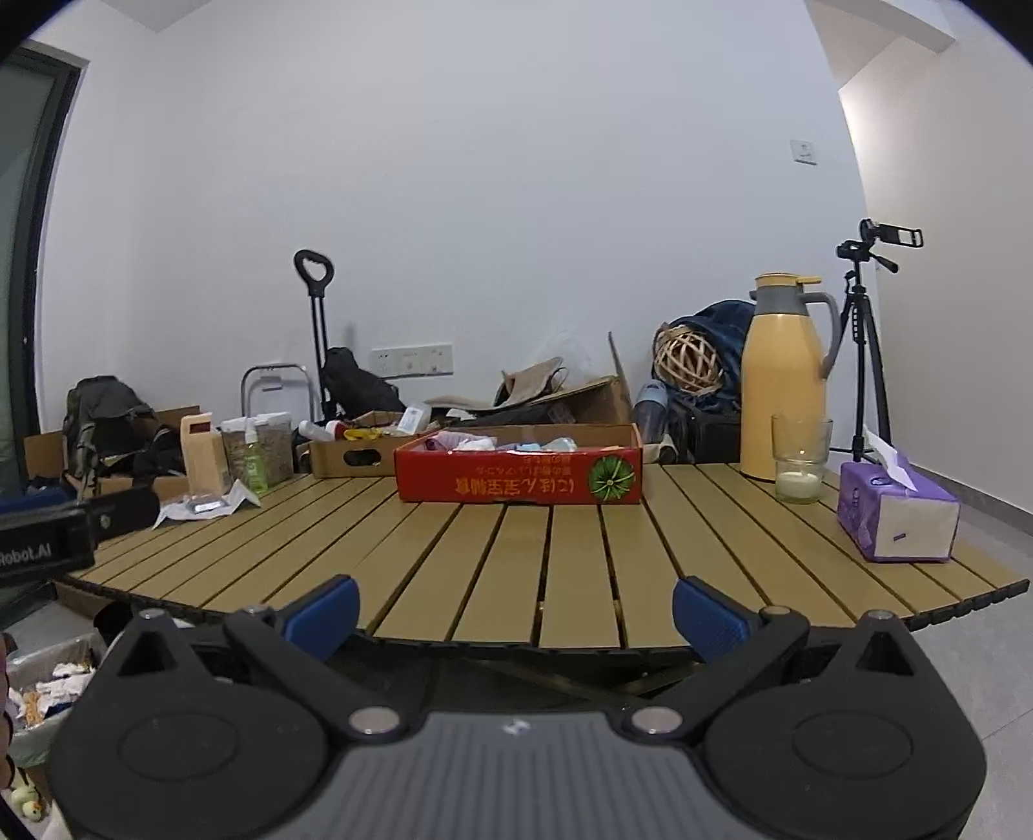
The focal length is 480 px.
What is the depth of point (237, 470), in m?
0.74
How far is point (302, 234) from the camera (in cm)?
130.6
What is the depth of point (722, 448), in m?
0.82
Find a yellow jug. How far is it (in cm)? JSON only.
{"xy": [787, 371], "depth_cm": 59.3}
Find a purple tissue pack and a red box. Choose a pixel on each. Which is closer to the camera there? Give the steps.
Purple tissue pack: at (895, 523), depth: about 32.9 cm
Red box: at (604, 470), depth: about 57.6 cm
Depths: 32.9 < 57.6
Closer to the camera: purple tissue pack
